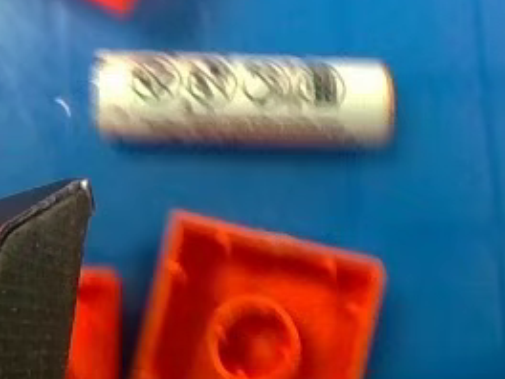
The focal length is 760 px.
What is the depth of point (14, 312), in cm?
7.6
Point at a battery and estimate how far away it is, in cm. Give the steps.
Pixel: (243, 102)
Edges: (91, 95), (392, 104)
Span in pixels = sqrt((392 - 91)**2 + (104 - 95)**2) = 301 px
Real span ~ 5.1 cm
Depth = focal length * real span / span in pixels = 760 * 5.1 / 301 = 12.9 cm
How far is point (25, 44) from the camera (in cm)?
13.0
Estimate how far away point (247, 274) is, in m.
0.121
